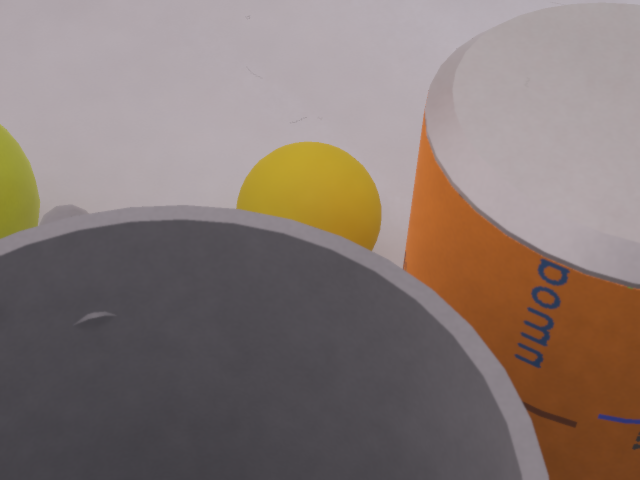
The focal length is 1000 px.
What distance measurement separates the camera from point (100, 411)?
0.167m

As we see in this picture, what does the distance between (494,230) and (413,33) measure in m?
0.242

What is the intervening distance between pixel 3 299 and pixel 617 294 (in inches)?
3.40

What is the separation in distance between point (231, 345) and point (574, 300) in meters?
0.053

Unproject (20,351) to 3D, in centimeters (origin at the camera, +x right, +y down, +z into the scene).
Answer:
(-4.4, 1.6, 14.8)

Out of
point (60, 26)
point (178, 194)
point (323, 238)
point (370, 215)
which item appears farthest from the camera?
point (60, 26)

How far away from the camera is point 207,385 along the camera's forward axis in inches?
6.58

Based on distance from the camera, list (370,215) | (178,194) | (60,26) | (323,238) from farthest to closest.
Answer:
(60,26) > (178,194) > (370,215) > (323,238)

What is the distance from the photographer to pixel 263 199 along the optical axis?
10.21 inches

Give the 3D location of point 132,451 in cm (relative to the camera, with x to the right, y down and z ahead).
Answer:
(-3.3, 3.7, 17.7)

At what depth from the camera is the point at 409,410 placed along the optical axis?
5.74 inches

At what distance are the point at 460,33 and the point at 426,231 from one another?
227 millimetres

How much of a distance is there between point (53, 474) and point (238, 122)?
18.4cm

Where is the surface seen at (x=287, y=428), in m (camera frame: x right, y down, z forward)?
(-0.006, 0.032, 0.171)

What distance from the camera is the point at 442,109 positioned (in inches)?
6.46

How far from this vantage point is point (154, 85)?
34.9 centimetres

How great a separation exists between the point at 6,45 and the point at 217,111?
0.086 m

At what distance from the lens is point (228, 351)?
0.161 metres

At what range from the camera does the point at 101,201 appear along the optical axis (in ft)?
1.002

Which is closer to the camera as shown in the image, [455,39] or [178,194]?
[178,194]

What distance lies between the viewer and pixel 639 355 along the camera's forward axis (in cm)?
15.0

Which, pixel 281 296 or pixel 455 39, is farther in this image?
pixel 455 39

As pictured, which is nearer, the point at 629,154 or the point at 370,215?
the point at 629,154
